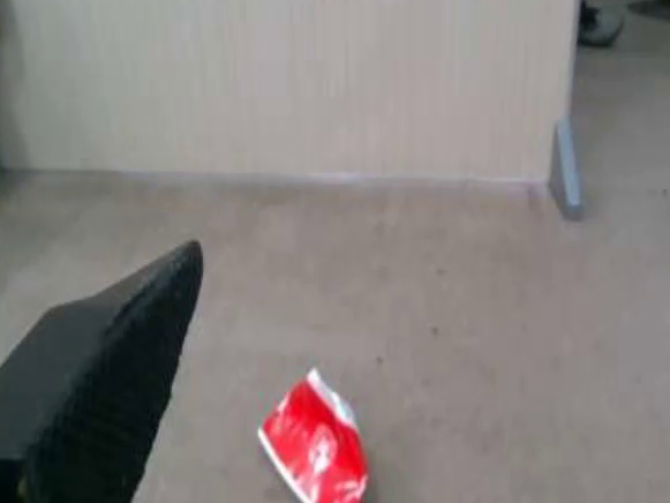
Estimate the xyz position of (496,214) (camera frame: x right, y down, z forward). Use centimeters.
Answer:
(31.7, -5.6, 107.8)

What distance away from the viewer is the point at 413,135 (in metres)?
1.183

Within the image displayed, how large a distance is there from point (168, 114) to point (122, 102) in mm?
100

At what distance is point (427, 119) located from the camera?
3.820 ft

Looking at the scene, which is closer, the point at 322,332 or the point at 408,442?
the point at 408,442

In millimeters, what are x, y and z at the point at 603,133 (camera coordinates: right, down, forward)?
(697, -232, 1393)

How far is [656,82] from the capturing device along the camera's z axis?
5.698 feet

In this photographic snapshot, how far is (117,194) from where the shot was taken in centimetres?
122.8

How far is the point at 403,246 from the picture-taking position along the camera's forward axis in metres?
1.001

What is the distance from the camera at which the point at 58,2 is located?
120.0 centimetres

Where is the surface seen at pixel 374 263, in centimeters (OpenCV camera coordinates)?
(6.8, 1.4, 95.7)

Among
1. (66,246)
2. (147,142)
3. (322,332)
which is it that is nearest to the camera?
(322,332)

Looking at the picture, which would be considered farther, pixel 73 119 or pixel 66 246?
pixel 73 119

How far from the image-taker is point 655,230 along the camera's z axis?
999 millimetres

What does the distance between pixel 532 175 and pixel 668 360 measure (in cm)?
51.1

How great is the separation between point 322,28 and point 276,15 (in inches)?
3.64

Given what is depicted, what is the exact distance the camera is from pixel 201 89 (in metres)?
1.222

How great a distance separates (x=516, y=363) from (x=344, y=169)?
60.2 centimetres

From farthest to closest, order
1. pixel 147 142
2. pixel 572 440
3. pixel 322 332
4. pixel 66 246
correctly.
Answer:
pixel 147 142
pixel 66 246
pixel 322 332
pixel 572 440

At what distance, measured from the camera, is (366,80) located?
1152mm

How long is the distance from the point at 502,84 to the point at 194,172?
685 millimetres

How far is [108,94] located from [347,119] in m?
0.514

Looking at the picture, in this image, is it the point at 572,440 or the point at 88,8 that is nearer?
the point at 572,440
